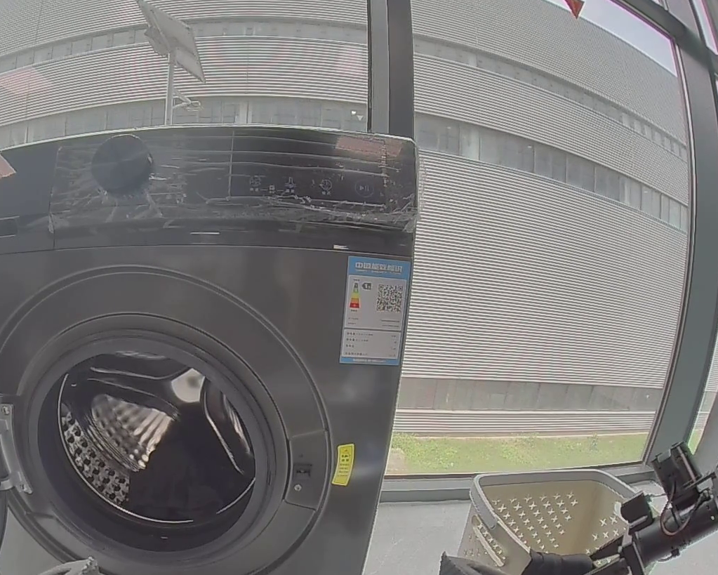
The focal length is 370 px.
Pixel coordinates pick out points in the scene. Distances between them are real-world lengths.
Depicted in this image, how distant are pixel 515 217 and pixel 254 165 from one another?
0.978 metres

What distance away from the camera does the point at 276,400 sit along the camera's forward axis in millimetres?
377

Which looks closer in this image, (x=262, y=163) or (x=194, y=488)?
(x=262, y=163)

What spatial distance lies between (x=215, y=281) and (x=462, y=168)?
0.919 m

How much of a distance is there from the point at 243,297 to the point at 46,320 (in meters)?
0.229

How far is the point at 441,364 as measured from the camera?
1.110 m

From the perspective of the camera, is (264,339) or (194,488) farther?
(194,488)

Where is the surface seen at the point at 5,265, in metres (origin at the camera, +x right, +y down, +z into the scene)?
(-0.376, -0.049, 0.286)

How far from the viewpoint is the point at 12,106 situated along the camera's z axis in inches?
31.10

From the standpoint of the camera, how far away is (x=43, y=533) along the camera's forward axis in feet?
0.988

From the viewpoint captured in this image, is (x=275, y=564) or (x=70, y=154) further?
(x=275, y=564)

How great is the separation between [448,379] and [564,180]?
752mm

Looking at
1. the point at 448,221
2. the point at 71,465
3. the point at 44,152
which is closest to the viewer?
the point at 44,152

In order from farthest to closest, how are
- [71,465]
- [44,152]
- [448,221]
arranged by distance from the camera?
[448,221] → [71,465] → [44,152]

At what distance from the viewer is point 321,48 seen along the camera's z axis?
1019mm

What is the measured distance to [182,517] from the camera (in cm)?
42.1

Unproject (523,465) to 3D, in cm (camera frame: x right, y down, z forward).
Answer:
(65.3, 62.4, 125.3)

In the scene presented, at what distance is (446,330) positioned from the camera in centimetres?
110.5

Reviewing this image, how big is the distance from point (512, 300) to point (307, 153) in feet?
3.131

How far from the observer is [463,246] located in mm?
1095

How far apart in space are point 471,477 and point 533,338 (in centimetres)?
52.0

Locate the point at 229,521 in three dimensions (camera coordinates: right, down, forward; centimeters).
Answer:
(-16.1, 30.5, 39.1)

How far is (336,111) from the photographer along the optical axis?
1026 millimetres
